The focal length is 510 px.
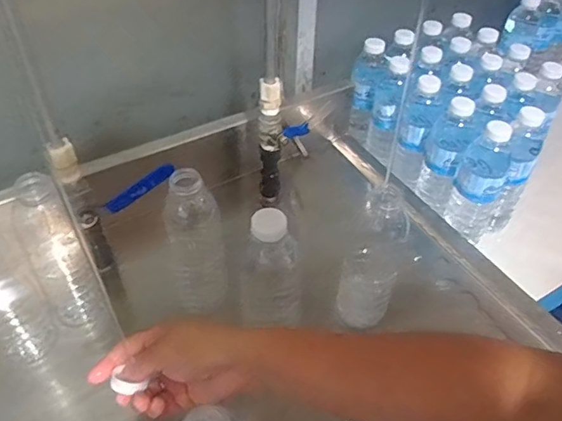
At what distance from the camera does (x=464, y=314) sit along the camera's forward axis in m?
0.633

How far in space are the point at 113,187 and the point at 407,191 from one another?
44.3 cm

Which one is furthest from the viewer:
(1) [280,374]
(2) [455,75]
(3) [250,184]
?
(3) [250,184]

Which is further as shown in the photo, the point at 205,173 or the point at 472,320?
the point at 205,173

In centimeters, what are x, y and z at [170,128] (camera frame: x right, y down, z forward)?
(-16.3, -12.1, 75.1)

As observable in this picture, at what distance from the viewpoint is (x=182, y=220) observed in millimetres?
511

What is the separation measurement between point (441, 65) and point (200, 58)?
35.8 cm

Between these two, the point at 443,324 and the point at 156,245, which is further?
the point at 156,245

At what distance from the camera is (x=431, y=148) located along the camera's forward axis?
0.699 metres

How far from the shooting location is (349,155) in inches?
32.04

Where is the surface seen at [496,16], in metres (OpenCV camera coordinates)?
(0.407, -0.368, 0.928)

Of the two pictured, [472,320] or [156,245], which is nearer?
[472,320]

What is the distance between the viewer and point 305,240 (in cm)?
81.3

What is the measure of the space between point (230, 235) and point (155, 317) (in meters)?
0.161

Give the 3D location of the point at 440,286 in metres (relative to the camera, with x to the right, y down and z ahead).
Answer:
(0.209, 0.099, 0.658)

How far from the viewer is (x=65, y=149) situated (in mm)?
523

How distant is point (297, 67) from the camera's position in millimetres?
767

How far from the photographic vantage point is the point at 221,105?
29.61 inches

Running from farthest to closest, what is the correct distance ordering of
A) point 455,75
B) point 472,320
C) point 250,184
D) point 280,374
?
point 250,184, point 455,75, point 472,320, point 280,374

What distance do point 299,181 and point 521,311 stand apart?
0.372 m

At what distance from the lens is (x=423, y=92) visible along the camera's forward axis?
69.6 centimetres

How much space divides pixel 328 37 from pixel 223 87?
226 mm

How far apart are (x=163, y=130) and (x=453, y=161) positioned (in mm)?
419
